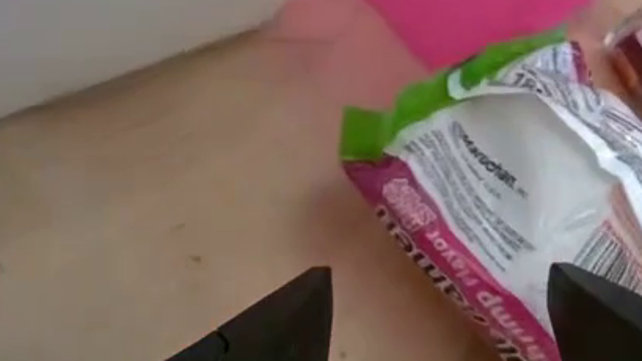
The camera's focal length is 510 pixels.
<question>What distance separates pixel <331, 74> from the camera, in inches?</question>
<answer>About 6.6 in.</answer>
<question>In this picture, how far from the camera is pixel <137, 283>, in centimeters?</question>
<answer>Looks like 11.7 cm.</answer>
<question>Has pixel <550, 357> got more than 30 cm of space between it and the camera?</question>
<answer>No.</answer>
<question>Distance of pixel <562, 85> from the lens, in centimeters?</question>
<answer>Around 13.3 cm.</answer>
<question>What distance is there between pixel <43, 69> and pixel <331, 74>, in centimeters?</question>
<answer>roughly 8.2 cm</answer>
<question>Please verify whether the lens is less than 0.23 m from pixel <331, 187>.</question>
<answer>Yes.</answer>
